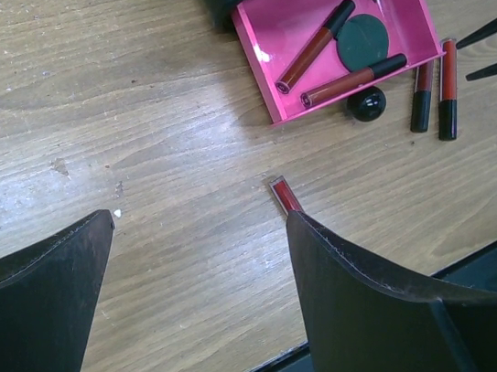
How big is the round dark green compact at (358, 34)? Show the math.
Actual size ≈ 4.3 cm
Endpoints: (351, 18), (371, 63)
Apparent size = √((371 - 351)² + (63 - 18)²) = 49 px
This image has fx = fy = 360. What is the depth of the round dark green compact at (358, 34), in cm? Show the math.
Distance from the camera = focal length × actual size / apparent size = 360 × 4.3 / 49 = 31.6 cm
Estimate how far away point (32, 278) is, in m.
0.087
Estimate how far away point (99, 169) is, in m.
0.259
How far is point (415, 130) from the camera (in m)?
0.330
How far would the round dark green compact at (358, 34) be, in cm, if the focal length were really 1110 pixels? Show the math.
Distance from the camera = focal length × actual size / apparent size = 1110 × 4.3 / 49 = 97.4 cm
